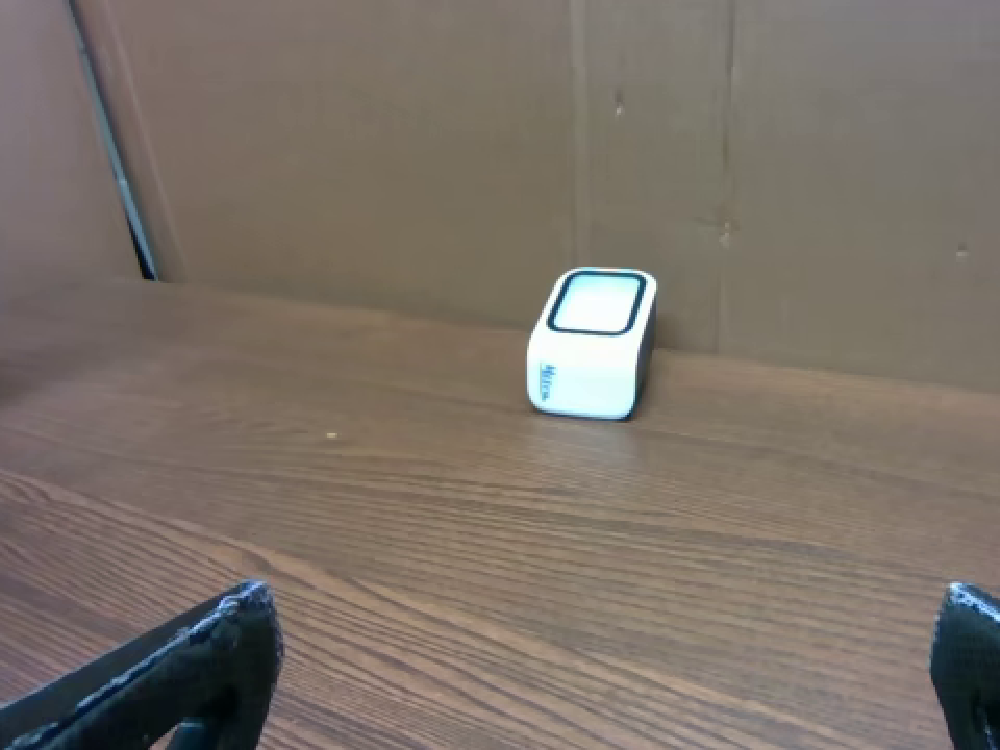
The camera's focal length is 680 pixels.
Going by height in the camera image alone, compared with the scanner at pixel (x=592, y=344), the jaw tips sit lower.
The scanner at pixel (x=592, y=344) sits 433 millimeters from the gripper's fingertips.
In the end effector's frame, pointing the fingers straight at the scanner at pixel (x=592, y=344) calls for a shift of 10 millimeters to the left and 127 millimeters down.
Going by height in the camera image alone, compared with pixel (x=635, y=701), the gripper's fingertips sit higher.
